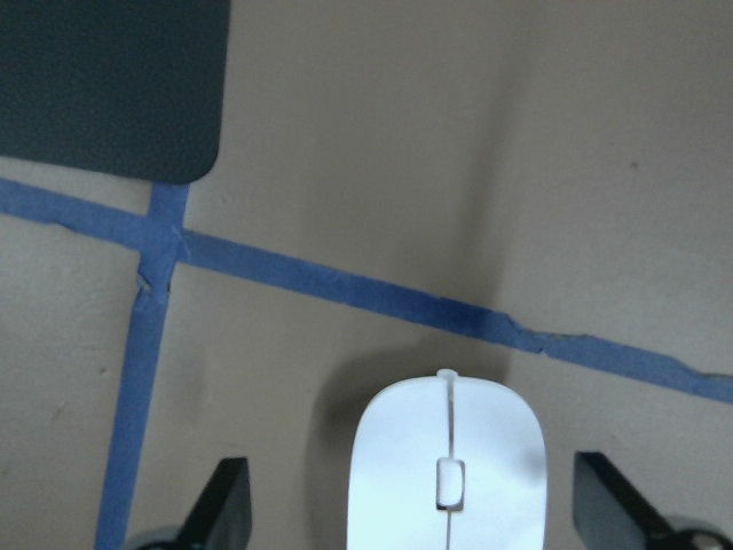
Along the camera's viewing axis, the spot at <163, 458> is 0.17 m out.
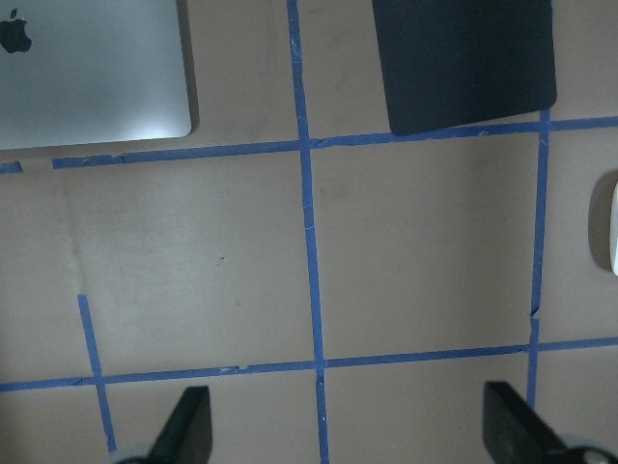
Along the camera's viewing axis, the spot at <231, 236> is 0.46 m out.
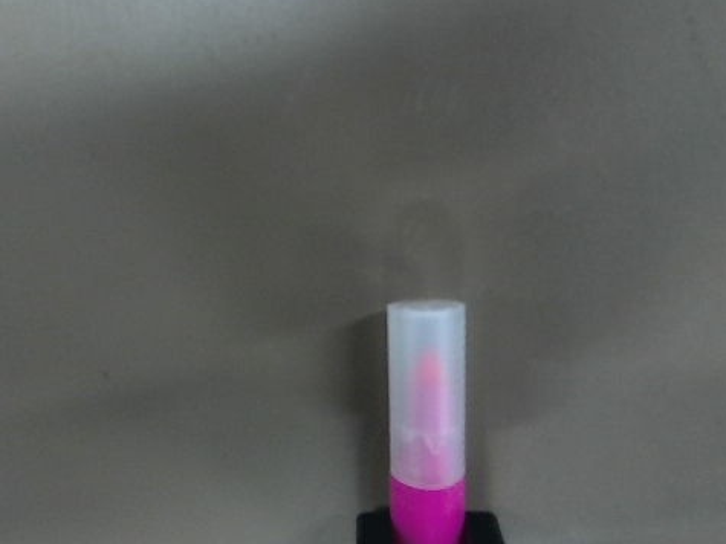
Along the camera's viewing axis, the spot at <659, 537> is 0.15 m out.
